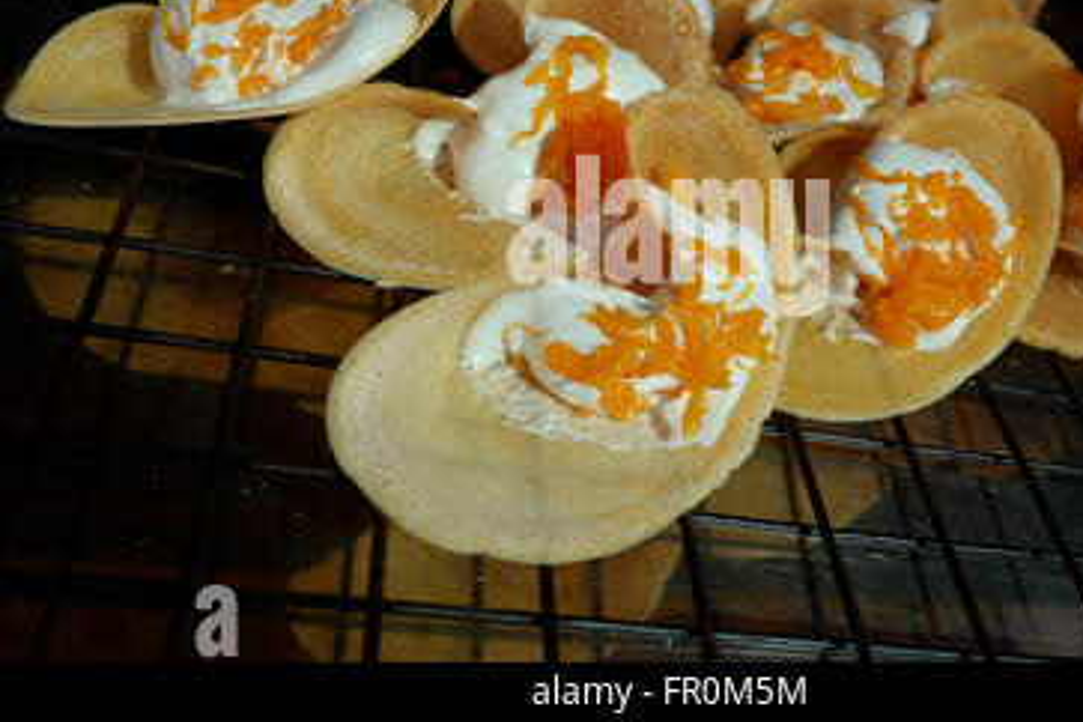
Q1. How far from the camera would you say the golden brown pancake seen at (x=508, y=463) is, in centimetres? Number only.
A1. 21.5

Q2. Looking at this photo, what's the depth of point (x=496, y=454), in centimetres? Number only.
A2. 21.5

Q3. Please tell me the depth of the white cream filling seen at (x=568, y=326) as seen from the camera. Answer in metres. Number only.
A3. 0.220

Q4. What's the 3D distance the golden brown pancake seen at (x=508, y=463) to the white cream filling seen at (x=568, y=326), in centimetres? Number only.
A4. 2.2

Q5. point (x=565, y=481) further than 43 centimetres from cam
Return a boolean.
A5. False

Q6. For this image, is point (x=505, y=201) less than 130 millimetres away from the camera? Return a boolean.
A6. False

